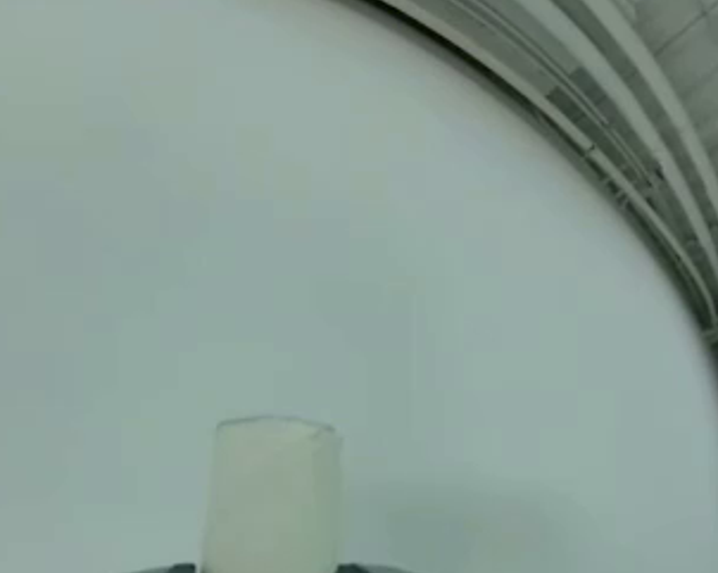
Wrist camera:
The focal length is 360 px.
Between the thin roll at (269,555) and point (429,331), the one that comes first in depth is the thin roll at (269,555).
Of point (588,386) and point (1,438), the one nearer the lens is point (1,438).
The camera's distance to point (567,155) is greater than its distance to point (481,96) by thirty-one centimetres.
